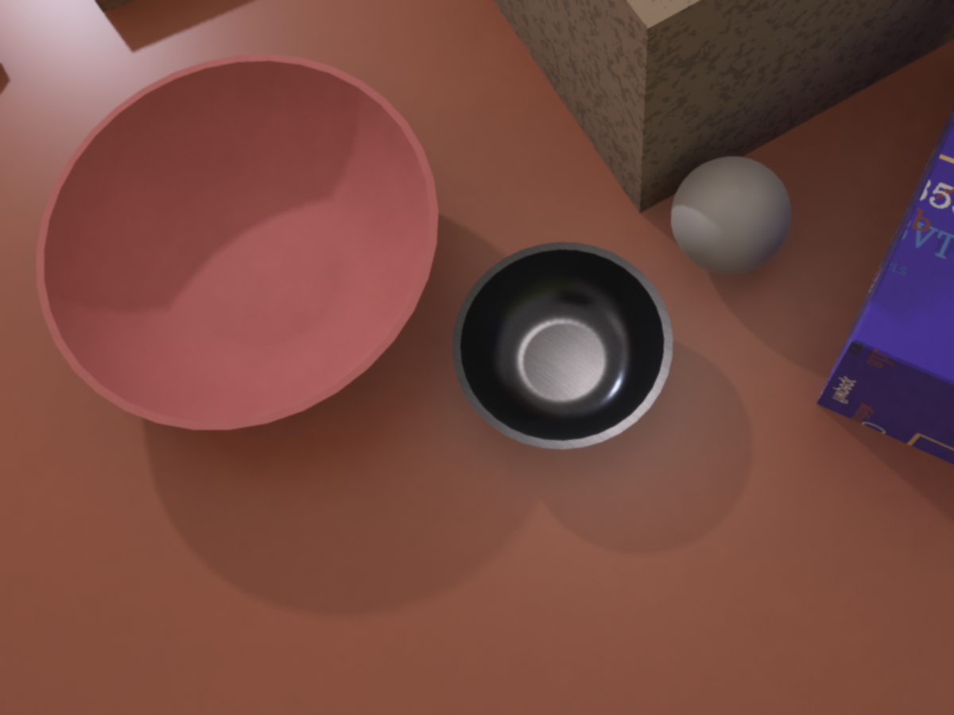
### From where this photo was taken, how far away is the bowl at (562, 345)?
16.7 inches

### From where this photo was taken, how far away is point (343, 182)?
17.7 inches

### From where this photo was taken, how far away is the ball at (731, 215)?
15.5 inches

### From where this photo was taken, how far away is point (447, 195)?
17.9 inches

### From where this photo was taken, how far away is point (696, 50)?
14.0 inches

### From where this photo was taken, how far away is point (197, 190)?
18.0 inches

### depth of point (160, 121)
17.5 inches

### Find the depth of point (400, 273).
16.7 inches

